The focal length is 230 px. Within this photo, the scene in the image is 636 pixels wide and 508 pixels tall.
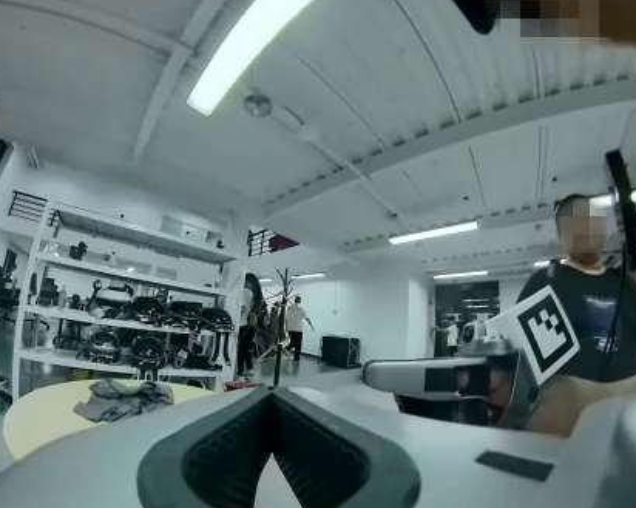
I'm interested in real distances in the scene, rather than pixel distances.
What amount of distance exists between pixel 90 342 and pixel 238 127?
7.670 feet

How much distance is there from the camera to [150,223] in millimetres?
5961

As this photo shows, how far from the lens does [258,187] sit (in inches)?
116.51

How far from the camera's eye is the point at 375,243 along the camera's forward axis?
4.443 metres

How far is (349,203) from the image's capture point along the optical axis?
10.824 ft

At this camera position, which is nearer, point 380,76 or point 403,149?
point 380,76

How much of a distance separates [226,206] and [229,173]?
0.456m

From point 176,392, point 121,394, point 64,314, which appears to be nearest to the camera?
point 121,394

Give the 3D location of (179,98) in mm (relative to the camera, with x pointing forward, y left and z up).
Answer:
(1547, 1072, 1350)

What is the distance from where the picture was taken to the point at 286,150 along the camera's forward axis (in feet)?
7.589

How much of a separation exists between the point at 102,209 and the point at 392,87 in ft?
23.777

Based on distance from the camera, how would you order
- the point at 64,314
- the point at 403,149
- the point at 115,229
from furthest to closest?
1. the point at 403,149
2. the point at 115,229
3. the point at 64,314

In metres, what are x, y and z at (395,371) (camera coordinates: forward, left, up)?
(0.180, -0.068, -0.095)

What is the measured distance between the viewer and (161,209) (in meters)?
6.246

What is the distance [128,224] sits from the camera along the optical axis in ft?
5.116

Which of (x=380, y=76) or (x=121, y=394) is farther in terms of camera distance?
(x=380, y=76)

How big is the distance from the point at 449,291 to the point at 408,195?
147.54 inches

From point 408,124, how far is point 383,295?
3.870 m

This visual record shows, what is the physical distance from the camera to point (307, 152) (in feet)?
7.675

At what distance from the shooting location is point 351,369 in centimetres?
480.6

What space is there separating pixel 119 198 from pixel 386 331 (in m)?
7.952

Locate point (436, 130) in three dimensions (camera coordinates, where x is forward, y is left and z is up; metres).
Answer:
(1.957, -1.082, 1.100)

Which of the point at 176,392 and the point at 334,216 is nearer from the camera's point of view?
the point at 176,392
